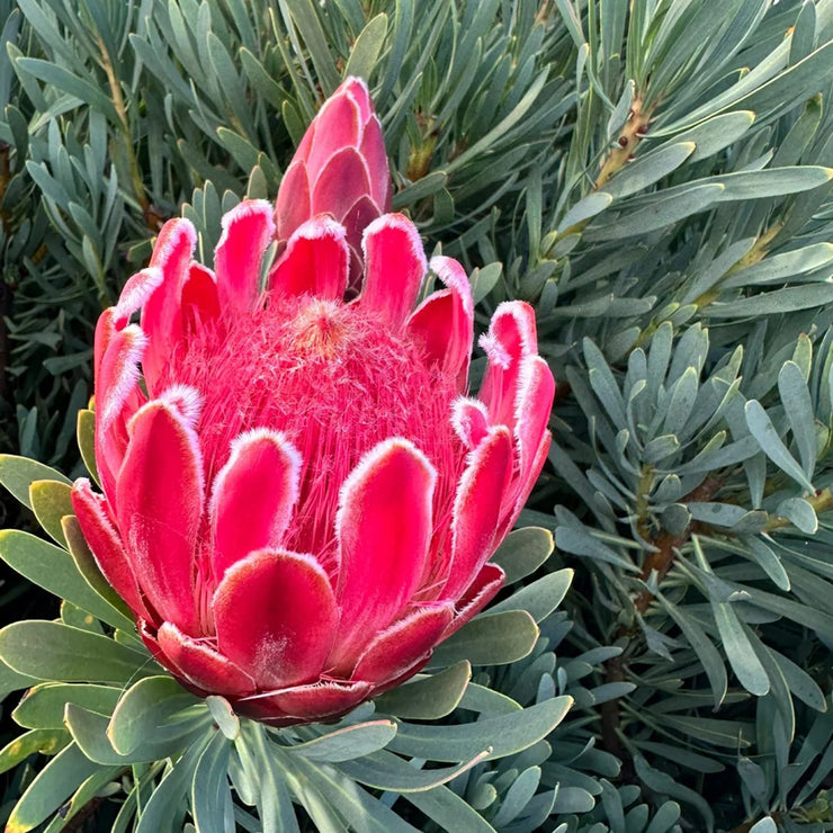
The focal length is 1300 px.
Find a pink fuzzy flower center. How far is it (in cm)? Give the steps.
Position in the image: (320, 399)
Edges: (187, 347), (464, 457)
Apparent size = sqrt((464 - 187)^2 + (457 - 347)^2) = 298 px
Physical size ≈ 6.2 cm
Depth = focal length * physical size / apparent size = 1300 * 6.2 / 298 = 27.0 cm
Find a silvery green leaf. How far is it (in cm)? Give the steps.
Position in the image: (481, 733)
Edges: (391, 749), (566, 713)
Apparent size = sqrt((566 - 391)^2 + (749 - 713)^2) = 179 px
Physical size ≈ 3.7 cm
Depth = focal length * physical size / apparent size = 1300 * 3.7 / 179 = 26.9 cm
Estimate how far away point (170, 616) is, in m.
0.25
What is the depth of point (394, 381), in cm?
27.5
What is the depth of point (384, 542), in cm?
23.8
